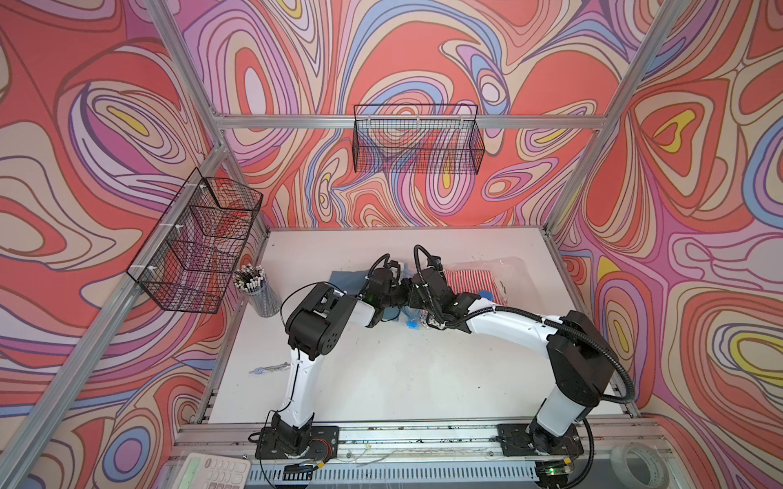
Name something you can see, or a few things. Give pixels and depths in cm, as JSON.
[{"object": "white calculator keypad", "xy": [197, 466], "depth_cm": 69.1}, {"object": "clear tape roll", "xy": [636, 465], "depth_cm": 72.2}]
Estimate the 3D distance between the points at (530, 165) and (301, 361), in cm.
96.0
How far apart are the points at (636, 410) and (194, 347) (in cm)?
125.3
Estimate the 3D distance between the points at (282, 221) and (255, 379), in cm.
63.2
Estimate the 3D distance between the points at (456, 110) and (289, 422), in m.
0.944
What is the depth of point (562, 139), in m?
0.983
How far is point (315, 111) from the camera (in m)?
0.908
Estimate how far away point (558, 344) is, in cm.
46.4
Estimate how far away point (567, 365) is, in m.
0.454
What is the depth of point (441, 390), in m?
0.831
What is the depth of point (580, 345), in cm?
52.2
